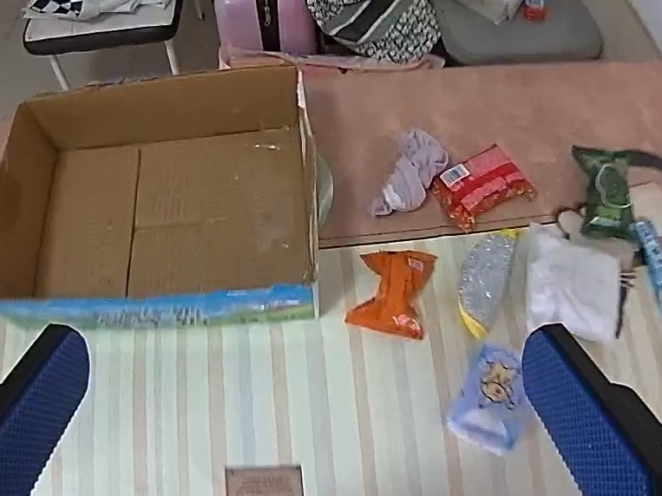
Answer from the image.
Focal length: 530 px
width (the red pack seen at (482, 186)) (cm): 6.2
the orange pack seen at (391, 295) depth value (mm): 494
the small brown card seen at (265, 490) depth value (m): 0.445
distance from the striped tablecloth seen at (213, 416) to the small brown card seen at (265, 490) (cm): 9.1
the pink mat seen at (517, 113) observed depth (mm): 659
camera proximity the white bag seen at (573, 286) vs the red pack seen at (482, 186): white bag
